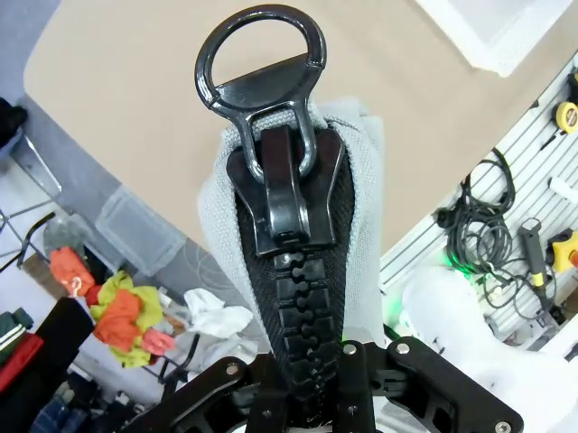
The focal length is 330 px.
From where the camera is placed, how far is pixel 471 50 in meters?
0.308

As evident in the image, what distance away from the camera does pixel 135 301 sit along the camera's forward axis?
1.350 metres

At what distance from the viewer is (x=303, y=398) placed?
86 mm

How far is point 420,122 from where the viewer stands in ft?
1.259

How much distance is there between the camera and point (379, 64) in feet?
1.165

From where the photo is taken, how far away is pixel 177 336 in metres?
1.619

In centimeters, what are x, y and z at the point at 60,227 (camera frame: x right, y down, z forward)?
(-109.1, 2.6, 128.8)

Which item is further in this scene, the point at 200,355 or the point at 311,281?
the point at 200,355

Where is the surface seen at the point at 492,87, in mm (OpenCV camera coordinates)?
(274, -184, 361)

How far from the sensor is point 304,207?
0.083m

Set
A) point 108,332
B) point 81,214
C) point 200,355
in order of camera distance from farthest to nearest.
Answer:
point 200,355 → point 81,214 → point 108,332

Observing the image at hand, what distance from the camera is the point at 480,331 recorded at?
0.458 metres

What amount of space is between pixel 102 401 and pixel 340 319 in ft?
8.983

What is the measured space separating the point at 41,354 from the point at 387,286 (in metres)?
1.197

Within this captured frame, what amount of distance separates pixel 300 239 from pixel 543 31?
41.9 cm

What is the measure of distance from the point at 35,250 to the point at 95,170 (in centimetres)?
55.0

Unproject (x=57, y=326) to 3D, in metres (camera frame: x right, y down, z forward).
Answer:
(-0.975, 0.433, 1.072)

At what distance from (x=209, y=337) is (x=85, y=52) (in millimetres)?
1606

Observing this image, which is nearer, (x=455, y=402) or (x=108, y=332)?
(x=455, y=402)

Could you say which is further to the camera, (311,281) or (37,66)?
(37,66)

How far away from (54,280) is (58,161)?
0.614 m

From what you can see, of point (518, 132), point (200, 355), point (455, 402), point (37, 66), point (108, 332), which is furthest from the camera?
point (200, 355)

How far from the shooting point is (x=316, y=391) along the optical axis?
0.087 m
